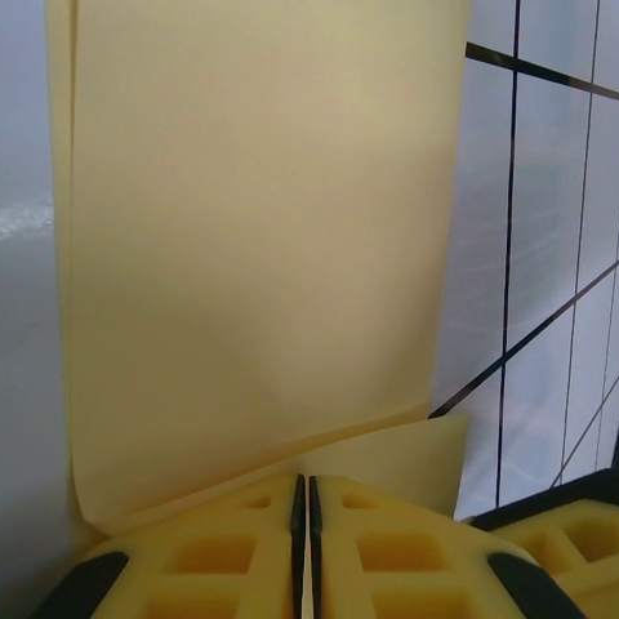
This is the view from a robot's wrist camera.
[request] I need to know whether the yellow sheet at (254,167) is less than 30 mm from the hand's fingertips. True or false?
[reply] False.
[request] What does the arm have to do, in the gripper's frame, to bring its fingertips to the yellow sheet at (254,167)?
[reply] 9 mm left / 56 mm up / 17 mm forward.
